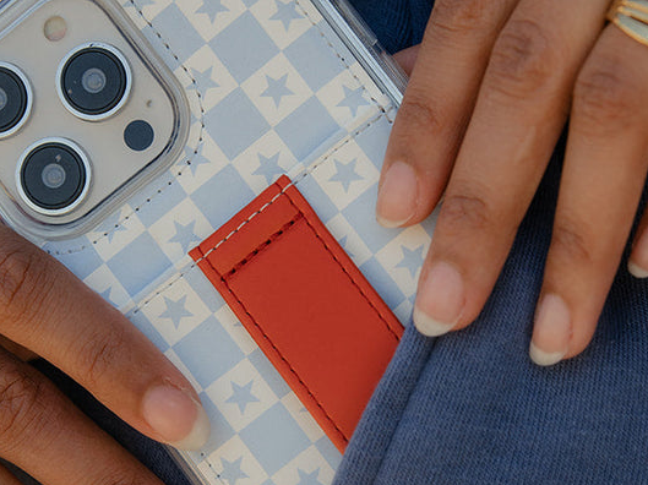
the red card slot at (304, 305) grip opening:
1.0in
